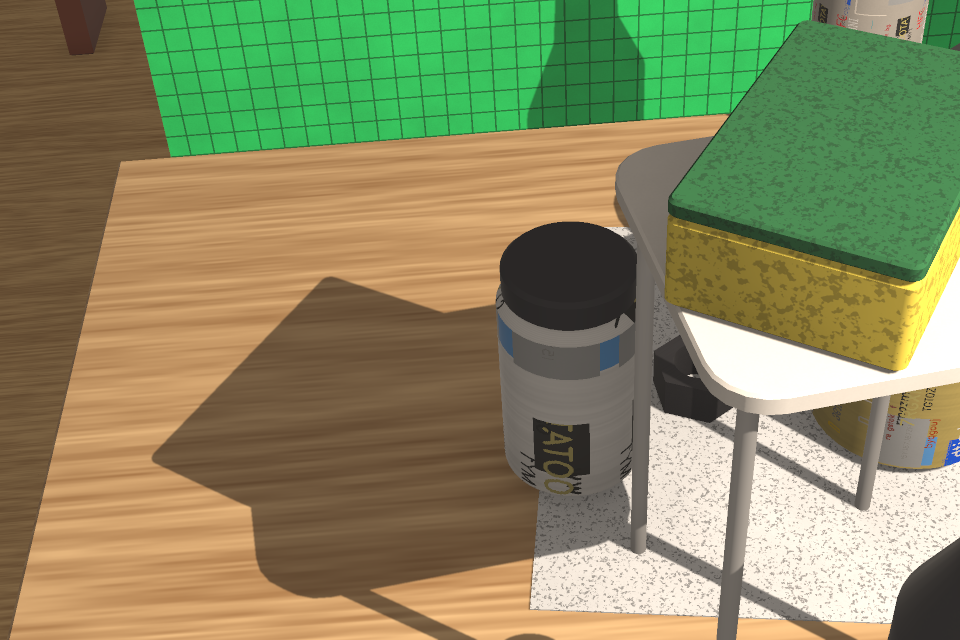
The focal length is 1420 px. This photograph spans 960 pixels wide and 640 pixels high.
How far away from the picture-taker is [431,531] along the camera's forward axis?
629 millimetres

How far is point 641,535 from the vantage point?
604 millimetres

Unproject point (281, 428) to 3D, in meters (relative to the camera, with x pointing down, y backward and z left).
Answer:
(0.052, -0.683, 0.095)

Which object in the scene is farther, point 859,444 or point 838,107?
point 859,444

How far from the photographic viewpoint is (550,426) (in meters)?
0.605

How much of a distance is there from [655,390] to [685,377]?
2.7 centimetres

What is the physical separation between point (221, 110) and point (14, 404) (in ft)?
3.693

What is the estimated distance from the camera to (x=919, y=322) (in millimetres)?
396

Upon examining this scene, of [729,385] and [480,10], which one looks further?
[480,10]

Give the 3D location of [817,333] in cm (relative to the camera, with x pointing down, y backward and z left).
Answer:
(0.4, -40.5, -9.6)

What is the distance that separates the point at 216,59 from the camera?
102.6 cm

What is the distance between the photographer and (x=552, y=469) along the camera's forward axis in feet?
2.042

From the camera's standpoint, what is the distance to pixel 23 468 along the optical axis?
1.939 m

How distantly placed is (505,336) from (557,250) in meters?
0.042

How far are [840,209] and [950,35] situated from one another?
0.720m

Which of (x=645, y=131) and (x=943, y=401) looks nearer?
(x=943, y=401)

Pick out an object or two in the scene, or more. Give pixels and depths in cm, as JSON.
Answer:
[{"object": "sponge", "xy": [828, 197], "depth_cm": 40.0}]

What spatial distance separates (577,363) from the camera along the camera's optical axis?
1.899 ft
